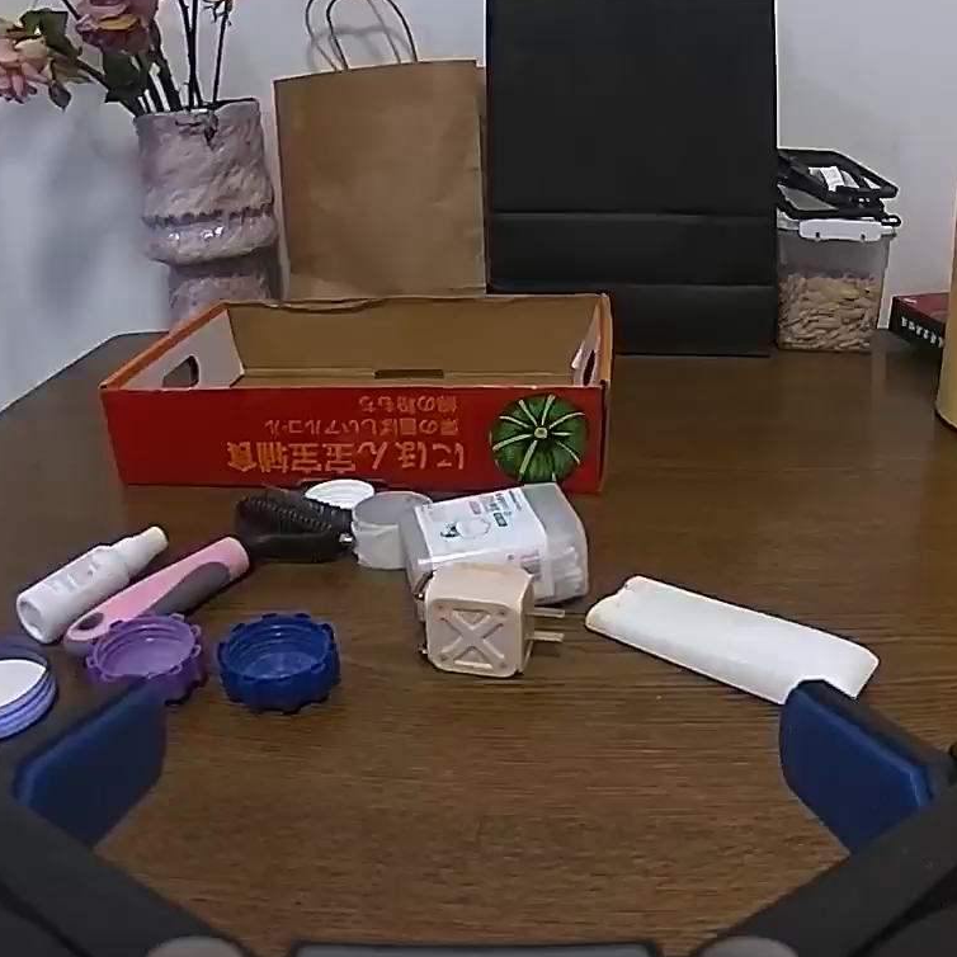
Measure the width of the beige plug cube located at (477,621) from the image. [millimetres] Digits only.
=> 47
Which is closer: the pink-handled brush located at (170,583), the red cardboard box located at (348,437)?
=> pink-handled brush
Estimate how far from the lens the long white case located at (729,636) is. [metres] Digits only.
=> 0.397
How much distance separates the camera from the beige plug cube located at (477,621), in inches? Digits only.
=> 15.7
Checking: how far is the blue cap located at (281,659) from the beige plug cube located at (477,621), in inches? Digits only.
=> 3.5
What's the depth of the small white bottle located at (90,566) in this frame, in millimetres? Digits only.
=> 455
